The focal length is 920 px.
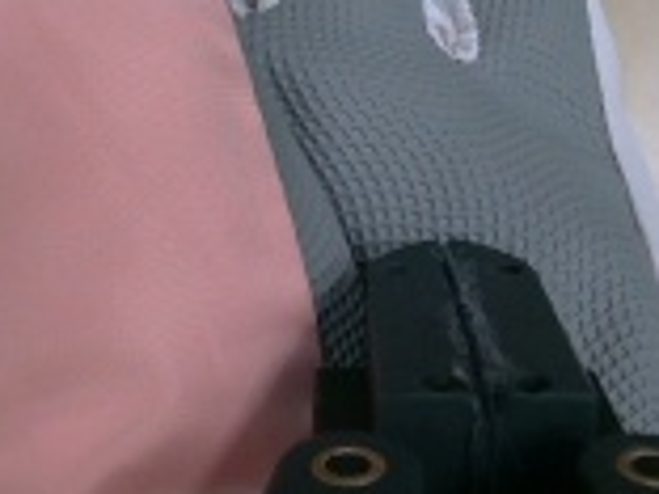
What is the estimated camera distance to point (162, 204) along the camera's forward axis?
0.099m

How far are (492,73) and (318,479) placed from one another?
81 millimetres

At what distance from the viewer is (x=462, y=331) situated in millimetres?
88

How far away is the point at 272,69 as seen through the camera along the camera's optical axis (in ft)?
0.390

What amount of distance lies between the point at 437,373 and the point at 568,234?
0.138 feet

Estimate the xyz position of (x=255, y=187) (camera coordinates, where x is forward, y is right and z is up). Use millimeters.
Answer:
(105, -8, 7)

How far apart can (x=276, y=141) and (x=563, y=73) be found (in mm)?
52

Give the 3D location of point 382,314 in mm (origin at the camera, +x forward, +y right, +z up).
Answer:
(91, 5, -7)

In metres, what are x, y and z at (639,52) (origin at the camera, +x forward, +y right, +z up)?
(0.161, 0.055, 0.034)

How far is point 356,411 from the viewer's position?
0.286ft

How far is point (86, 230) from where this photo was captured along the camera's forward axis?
9.7 centimetres

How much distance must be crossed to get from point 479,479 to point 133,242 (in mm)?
44

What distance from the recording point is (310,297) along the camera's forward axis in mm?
102

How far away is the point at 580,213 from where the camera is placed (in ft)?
0.391

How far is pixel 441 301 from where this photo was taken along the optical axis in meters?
0.093

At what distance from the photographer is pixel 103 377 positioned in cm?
9.4
